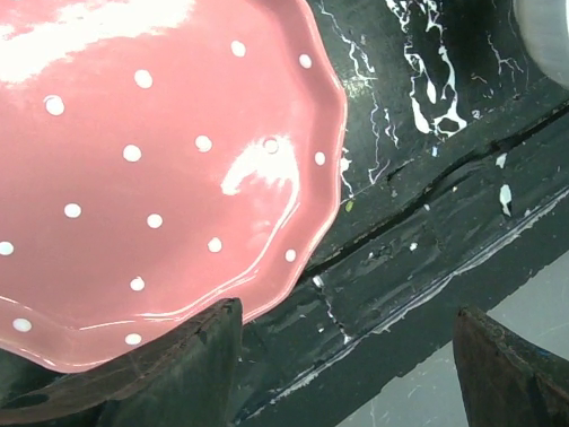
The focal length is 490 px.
(1) Left or right: which way must the jaws travel to line up with the pink plate near 113,109? Answer in a sentence.
Solution: I'm going with left.
